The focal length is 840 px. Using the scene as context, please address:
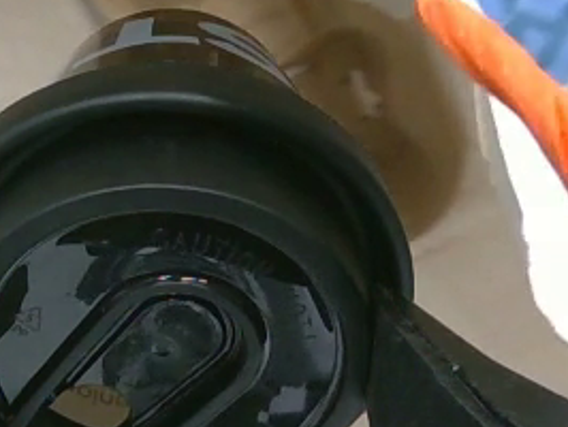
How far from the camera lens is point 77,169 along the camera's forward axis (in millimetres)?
125

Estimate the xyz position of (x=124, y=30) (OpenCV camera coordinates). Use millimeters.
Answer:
(-35, -40, 180)

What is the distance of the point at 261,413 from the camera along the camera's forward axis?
0.489 feet

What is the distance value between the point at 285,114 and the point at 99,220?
0.033 metres

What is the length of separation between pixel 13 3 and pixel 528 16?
0.250 metres

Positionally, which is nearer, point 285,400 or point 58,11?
point 285,400

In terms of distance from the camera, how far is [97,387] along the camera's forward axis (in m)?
0.146

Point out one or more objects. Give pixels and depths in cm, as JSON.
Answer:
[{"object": "glossy black lid", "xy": [163, 359], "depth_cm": 14.4}]

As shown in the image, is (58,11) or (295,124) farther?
(58,11)

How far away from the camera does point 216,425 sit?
0.150 meters

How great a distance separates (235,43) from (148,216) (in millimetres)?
62

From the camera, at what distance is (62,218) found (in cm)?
12.2

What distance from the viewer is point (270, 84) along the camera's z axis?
0.135 meters

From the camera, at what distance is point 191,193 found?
0.122 meters

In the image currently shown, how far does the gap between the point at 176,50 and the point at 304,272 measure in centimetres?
5.0

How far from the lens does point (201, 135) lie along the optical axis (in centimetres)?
13.0

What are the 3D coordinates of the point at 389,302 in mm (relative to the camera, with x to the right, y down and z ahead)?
(17, 14, 138)
